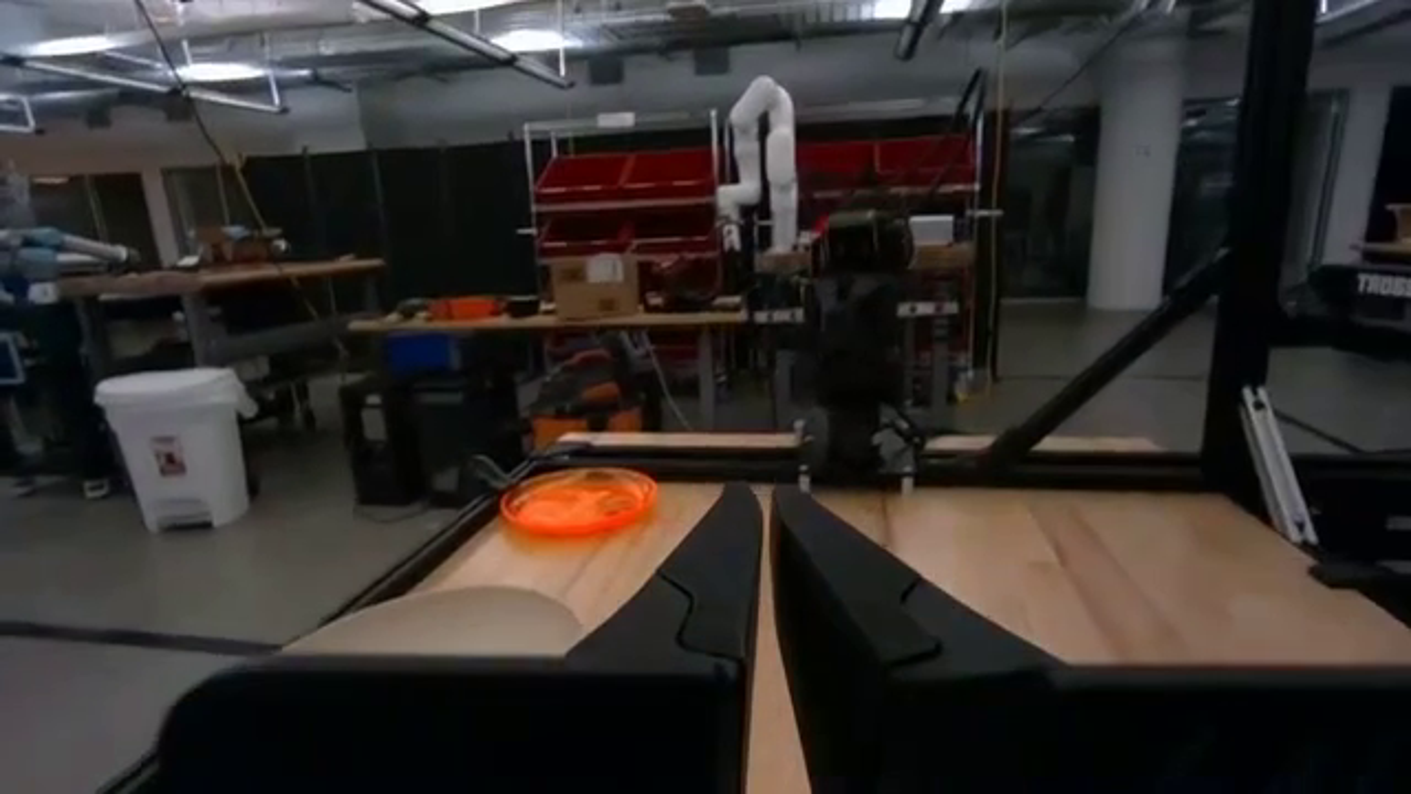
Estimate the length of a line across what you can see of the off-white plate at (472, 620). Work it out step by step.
True size ≈ 15.2 cm
Opposite edges: (334, 621), (578, 621)
Size in the image = 578 - 334 = 244 px
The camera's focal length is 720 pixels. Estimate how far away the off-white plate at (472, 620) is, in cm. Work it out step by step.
Depth = focal length × true size / size in the image = 720 × 15.2 / 244 = 44.9 cm
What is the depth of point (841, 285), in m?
0.565
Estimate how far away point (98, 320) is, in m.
3.171
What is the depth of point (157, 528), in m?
2.978
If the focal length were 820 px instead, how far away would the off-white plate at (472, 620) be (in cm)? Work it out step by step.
Depth = focal length × true size / size in the image = 820 × 15.2 / 244 = 51.1 cm
